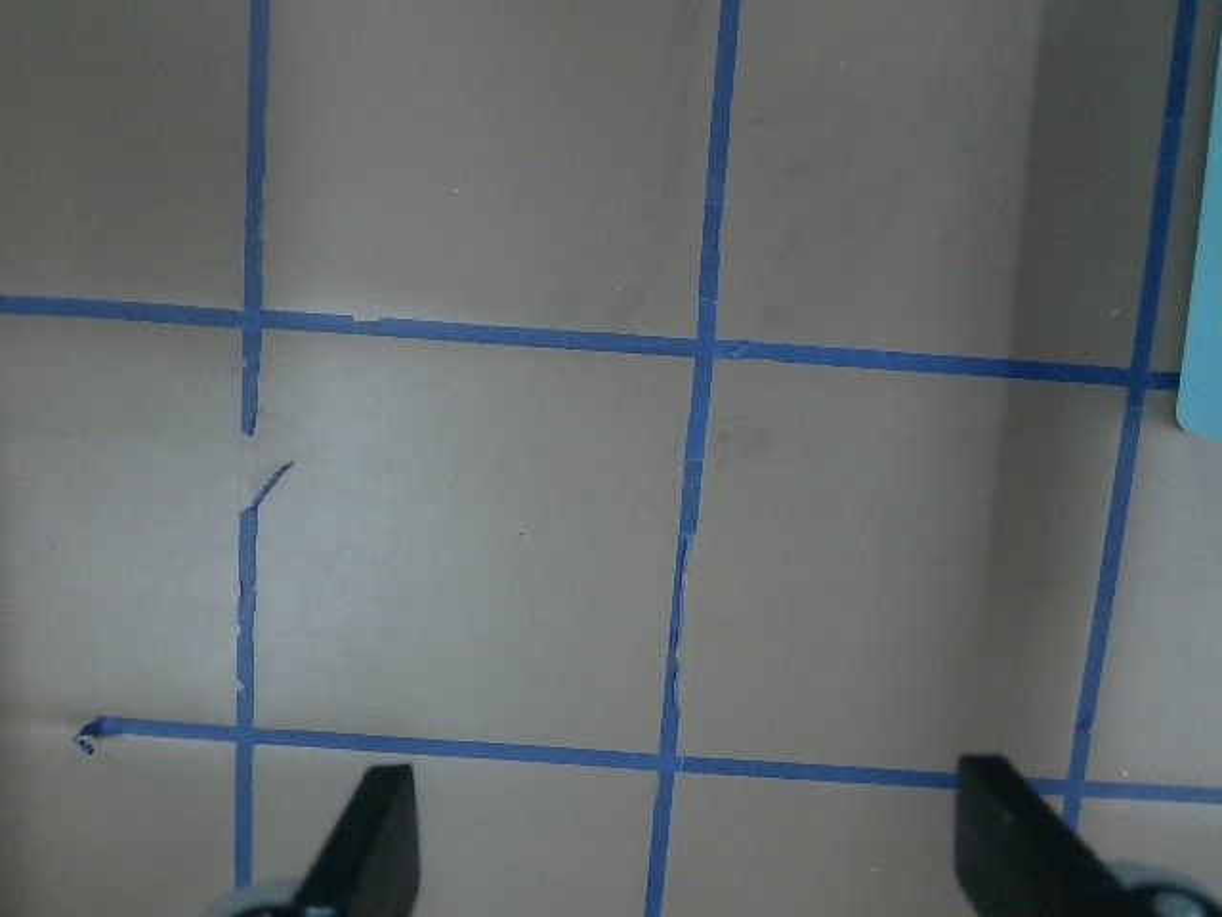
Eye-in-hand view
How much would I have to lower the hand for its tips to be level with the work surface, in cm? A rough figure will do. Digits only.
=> 33
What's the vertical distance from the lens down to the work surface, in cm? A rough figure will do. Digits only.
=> 48
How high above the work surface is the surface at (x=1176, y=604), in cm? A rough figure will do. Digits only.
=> 0
